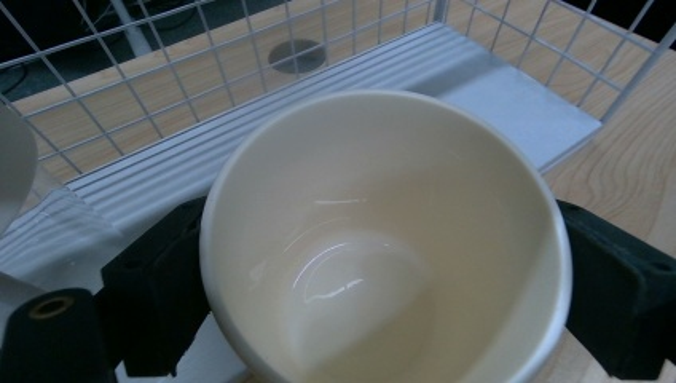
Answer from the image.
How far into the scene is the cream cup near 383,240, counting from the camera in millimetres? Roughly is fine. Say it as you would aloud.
One hundred twenty-three millimetres
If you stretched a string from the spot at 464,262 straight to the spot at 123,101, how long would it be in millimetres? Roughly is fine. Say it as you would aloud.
Two hundred eighty millimetres
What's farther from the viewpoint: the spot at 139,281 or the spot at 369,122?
The spot at 369,122
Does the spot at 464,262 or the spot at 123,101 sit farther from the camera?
The spot at 123,101
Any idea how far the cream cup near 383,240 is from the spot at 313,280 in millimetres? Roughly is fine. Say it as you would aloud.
Twenty-eight millimetres
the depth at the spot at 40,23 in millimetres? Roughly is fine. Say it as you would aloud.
One thousand one hundred seventy-seven millimetres
